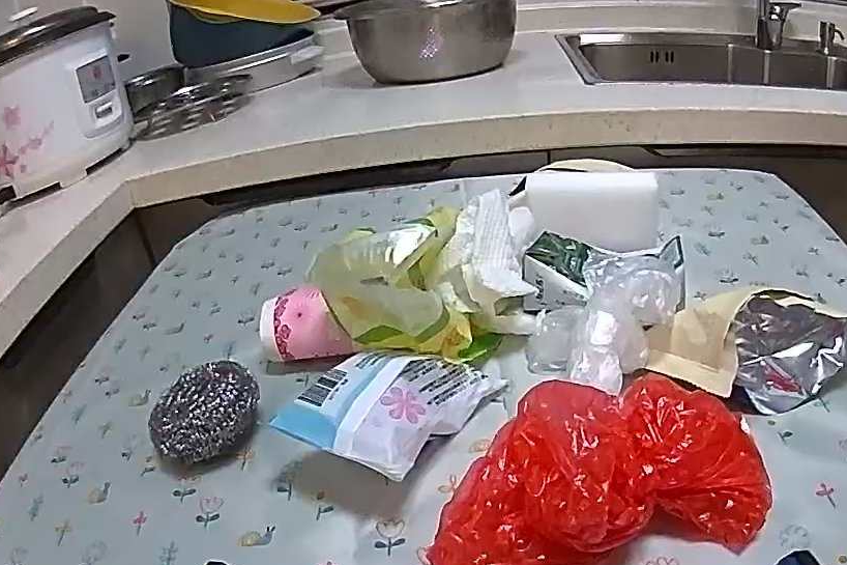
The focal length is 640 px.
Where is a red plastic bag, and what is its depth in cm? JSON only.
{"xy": [584, 465], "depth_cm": 24.5}
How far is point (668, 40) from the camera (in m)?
1.020
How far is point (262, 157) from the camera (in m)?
0.645
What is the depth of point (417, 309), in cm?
33.8
